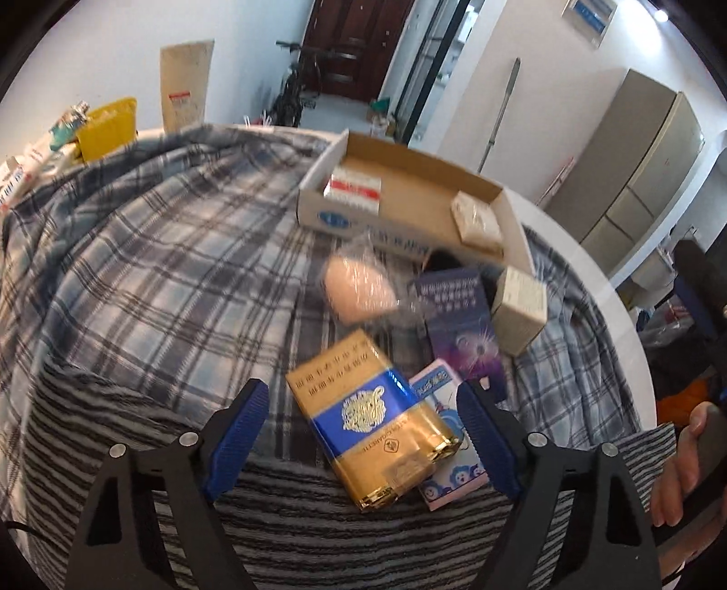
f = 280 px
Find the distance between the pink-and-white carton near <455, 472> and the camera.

11.7cm

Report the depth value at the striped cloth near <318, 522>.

9.4cm

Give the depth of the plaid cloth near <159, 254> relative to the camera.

18.7cm

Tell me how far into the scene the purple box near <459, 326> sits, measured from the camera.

17.4cm

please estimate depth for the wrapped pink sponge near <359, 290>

17.2cm

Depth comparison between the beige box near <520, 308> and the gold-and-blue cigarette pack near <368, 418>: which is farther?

The beige box

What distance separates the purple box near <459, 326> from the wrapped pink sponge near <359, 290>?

6.9cm

